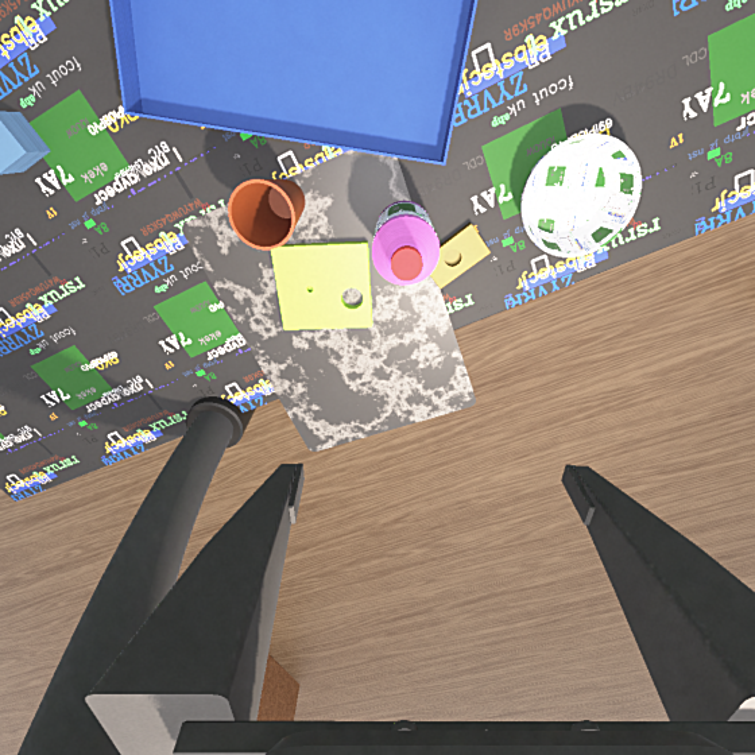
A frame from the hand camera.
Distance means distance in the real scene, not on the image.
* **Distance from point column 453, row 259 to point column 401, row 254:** 179 millimetres
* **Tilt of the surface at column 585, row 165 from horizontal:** 0 degrees
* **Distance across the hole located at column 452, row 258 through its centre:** 22 millimetres
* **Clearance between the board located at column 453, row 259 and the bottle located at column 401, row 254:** 8 millimetres
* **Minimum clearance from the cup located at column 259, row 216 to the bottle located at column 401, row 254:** 80 millimetres
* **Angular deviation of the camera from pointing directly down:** 30 degrees
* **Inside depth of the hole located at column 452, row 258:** 9 millimetres
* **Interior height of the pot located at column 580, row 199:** 50 millimetres
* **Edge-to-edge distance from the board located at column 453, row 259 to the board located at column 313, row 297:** 66 millimetres
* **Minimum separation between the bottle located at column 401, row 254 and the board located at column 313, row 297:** 12 millimetres
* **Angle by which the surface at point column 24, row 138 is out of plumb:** 1 degree
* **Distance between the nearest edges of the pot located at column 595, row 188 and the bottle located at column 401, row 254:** 96 millimetres
